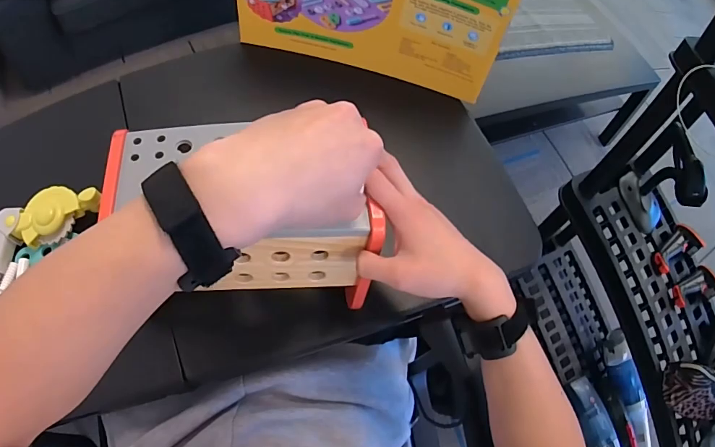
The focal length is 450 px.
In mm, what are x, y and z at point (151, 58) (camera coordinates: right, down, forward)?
(-757, -679, 1525)

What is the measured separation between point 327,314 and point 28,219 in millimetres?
395

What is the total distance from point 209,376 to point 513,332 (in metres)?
0.34

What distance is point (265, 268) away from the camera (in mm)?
402

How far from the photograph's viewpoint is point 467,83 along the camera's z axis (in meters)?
0.66

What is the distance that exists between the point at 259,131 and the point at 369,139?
2.65 inches

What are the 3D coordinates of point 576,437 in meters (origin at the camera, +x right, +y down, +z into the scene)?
(0.222, 0.184, 0.351)

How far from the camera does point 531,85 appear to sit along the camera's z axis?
1194 mm

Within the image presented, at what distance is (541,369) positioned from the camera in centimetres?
35.6

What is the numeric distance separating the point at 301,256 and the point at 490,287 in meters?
0.17

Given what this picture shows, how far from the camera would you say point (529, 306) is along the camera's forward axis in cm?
37.0

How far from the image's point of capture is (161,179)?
0.693 feet

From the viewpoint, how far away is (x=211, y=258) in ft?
0.71

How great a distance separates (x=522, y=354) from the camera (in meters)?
0.35

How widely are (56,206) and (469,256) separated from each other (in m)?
0.47

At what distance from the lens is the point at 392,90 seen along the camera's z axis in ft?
2.37

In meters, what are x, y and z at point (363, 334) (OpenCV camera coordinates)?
(0.010, 0.131, 0.523)
